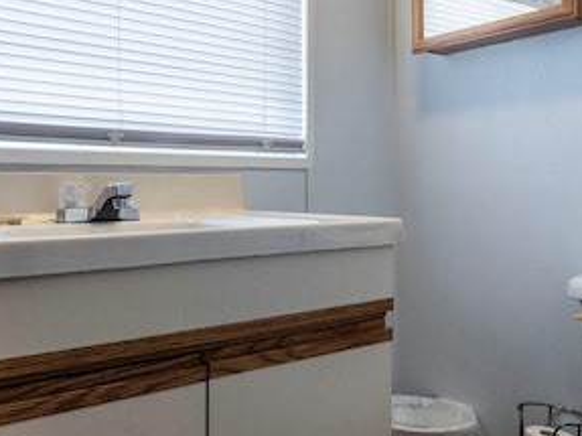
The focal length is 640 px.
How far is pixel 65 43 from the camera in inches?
54.3

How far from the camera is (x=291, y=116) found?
1.80 metres

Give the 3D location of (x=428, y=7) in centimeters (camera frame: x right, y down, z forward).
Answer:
(38, -58, 180)

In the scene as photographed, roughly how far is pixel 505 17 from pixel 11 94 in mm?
1185

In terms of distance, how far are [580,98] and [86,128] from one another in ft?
3.82

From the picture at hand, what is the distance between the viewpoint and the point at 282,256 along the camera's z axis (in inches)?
44.3

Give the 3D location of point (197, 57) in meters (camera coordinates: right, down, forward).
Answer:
(-0.24, -0.41, 1.61)

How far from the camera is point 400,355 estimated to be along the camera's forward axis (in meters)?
2.02

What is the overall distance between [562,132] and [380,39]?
622 millimetres

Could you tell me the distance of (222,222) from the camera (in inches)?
55.5

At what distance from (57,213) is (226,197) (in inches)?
18.0

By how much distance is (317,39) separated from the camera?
5.97ft

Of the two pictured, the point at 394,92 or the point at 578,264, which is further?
the point at 394,92

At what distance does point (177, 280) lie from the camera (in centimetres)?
99

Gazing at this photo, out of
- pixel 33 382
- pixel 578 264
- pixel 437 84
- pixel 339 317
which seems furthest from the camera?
pixel 437 84

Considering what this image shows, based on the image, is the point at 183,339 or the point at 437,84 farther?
the point at 437,84

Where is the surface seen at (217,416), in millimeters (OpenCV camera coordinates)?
(-123, 326, 1055)

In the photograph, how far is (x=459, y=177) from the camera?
1.84m

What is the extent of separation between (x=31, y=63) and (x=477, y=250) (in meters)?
1.23

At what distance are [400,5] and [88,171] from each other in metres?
1.12

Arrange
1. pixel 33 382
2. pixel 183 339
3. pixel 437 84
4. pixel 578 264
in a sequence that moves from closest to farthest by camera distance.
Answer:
pixel 33 382 → pixel 183 339 → pixel 578 264 → pixel 437 84

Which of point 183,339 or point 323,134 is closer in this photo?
point 183,339

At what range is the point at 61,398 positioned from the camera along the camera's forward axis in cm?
88
